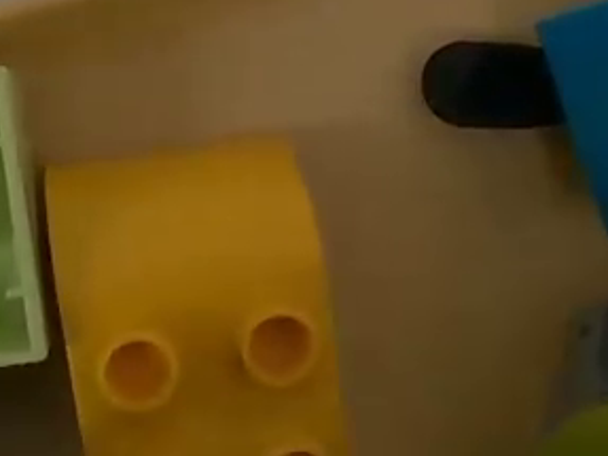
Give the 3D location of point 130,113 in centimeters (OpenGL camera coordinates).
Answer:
(-2.4, 1.6, -11.2)

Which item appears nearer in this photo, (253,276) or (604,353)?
(253,276)

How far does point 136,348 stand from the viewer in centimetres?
9.6

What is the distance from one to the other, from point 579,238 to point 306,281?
52mm

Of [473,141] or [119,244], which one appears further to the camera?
[473,141]

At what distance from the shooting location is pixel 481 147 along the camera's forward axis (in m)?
0.125

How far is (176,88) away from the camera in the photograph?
0.114 metres

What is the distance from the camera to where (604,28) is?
0.343 ft

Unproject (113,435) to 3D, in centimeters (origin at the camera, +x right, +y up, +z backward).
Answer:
(-2.2, -2.4, -9.5)

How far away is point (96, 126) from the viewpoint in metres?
0.112

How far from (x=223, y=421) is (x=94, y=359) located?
1.7 centimetres

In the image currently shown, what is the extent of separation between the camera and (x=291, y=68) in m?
0.117

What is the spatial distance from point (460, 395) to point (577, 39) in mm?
54

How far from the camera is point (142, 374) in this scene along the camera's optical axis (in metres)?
0.096

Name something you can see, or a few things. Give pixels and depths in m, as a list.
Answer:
- curved yellow block (217,410): 0.098 m

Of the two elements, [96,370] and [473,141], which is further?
[473,141]

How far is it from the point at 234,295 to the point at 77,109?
35 millimetres

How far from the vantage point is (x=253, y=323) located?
0.097 meters
